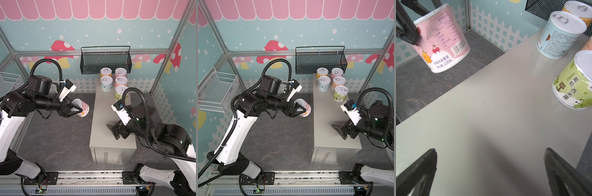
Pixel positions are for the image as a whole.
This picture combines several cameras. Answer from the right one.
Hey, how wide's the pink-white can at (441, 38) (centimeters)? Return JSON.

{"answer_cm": 6.8}

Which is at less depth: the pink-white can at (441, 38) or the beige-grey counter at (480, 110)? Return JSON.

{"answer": "pink-white can"}

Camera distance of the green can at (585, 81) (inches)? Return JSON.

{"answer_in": 6.1}

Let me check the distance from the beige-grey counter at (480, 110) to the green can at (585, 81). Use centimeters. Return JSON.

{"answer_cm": 15.9}

